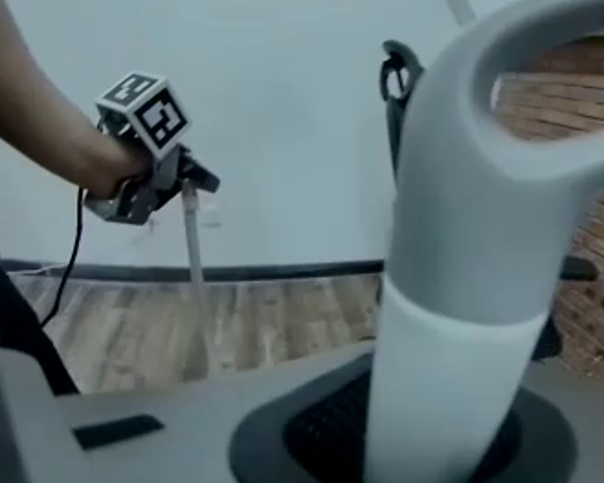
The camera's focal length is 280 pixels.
Q1. What distance separates the looped handle seen at column 514, row 204 from the camera? Answer in m. Leave out the unit.
A1. 0.04

Q2. What depth does the camera see the point at column 346, row 307 at? Answer in m. Leave out the unit.
A2. 1.44

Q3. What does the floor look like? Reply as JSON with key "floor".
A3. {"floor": "wood planks"}

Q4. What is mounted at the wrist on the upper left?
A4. a cube with black-and-white markers

Q5. Is the point at column 290, row 243 more than 3m from where the picture was taken? True or false?
A5. false

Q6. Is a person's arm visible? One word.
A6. Yes

